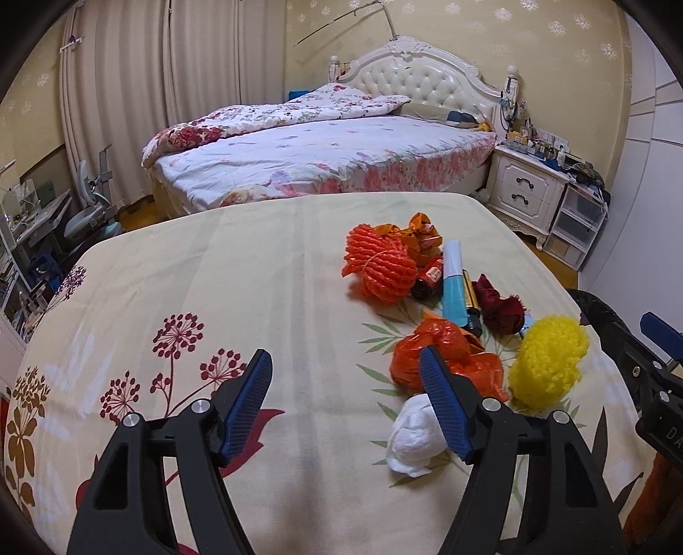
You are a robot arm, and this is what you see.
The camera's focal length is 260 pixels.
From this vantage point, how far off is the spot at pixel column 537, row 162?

Approx. 114.3 cm.

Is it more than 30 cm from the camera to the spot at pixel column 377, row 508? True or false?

False.

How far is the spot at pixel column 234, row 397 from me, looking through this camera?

Approx. 7.9 cm.

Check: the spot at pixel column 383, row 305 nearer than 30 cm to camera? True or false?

True.

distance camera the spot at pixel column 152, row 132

Approx. 159.1 cm.

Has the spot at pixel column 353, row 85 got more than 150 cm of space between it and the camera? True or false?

True.

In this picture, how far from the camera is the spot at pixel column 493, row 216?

Approx. 36.5 cm.

